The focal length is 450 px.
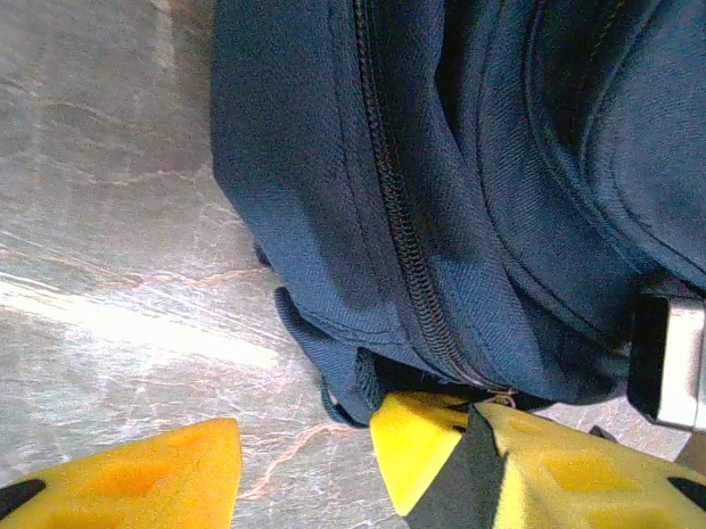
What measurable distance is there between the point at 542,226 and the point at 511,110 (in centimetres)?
3.4

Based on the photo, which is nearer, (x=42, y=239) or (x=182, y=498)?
(x=182, y=498)

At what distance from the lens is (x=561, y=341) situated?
148mm

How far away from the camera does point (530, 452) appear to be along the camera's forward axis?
70 mm

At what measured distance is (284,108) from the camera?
3.70 inches

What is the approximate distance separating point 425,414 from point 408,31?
0.119 metres

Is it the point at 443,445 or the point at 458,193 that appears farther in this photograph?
the point at 443,445

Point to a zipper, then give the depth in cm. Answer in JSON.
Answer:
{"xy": [396, 216], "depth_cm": 10.2}

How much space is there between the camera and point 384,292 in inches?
4.34

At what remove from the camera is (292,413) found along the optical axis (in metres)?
0.199

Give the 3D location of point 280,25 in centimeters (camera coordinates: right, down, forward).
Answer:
(-1.5, -4.8, 8.9)

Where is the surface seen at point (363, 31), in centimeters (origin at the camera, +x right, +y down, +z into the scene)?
(0.2, -4.7, 8.9)

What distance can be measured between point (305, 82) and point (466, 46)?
39 mm

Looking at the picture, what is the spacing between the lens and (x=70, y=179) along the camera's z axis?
122 mm

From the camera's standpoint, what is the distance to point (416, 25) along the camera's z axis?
0.284 ft

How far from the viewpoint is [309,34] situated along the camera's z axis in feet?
0.289

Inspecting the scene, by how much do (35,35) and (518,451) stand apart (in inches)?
5.44

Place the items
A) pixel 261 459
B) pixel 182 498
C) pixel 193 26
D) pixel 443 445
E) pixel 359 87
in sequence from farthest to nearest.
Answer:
1. pixel 261 459
2. pixel 443 445
3. pixel 193 26
4. pixel 359 87
5. pixel 182 498
